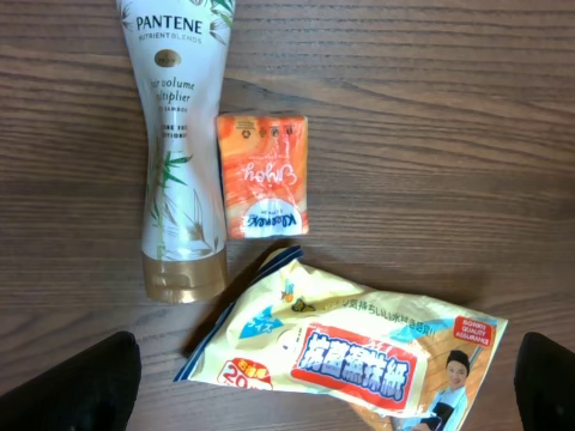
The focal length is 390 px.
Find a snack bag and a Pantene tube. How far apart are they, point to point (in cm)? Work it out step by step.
Snack bag: at (389, 351), depth ≈ 27.9 cm
Pantene tube: at (174, 29), depth ≈ 17.8 cm
Gap in the image plane ≈ 21.7 cm
Depth gap = 27.9 − 17.8 = 10.1 cm
Distance = √(gap in the image plane² + depth gap²) = √(21.7² + 10.1²) = 23.9 cm
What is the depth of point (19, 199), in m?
0.229
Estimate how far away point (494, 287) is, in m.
0.337
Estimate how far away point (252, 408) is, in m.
0.324
